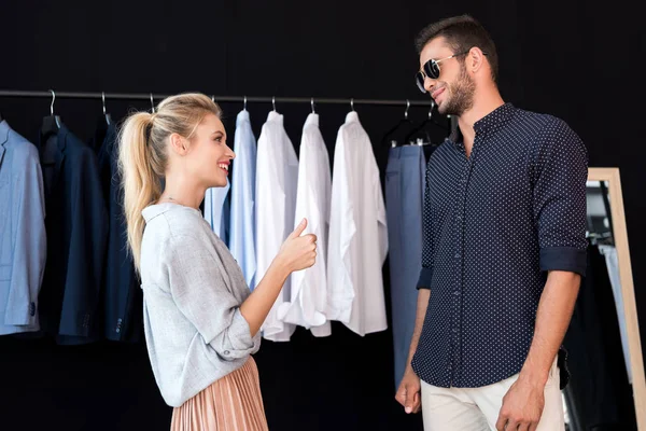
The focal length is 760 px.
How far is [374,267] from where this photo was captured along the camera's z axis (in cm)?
343

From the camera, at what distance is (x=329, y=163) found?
378 cm

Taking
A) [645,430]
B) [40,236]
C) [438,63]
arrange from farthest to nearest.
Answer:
[645,430] → [40,236] → [438,63]

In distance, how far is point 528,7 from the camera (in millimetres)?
4438

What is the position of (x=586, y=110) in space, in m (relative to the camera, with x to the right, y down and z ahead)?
(1.54, -0.62, 4.45)

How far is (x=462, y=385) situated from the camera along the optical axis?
2.08 metres

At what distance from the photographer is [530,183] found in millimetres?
2043

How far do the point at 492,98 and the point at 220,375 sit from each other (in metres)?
1.13

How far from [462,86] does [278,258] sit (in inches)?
31.5

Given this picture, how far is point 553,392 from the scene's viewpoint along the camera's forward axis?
6.52 ft

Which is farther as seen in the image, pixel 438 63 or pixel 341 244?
pixel 341 244

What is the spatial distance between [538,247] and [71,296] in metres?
1.95

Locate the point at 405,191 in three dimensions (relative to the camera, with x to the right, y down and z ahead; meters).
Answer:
(0.38, -0.11, 3.52)

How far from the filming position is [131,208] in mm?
2170

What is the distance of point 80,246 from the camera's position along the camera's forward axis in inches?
125

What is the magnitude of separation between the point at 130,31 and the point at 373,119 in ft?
4.45

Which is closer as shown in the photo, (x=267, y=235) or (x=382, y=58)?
(x=267, y=235)

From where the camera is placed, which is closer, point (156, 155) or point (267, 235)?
point (156, 155)

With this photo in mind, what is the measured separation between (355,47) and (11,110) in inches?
71.7

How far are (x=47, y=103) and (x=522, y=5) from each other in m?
2.70

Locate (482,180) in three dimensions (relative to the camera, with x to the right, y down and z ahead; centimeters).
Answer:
(45, -10, 214)

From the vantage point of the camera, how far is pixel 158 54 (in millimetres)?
3945

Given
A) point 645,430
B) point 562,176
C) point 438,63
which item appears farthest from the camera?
point 645,430
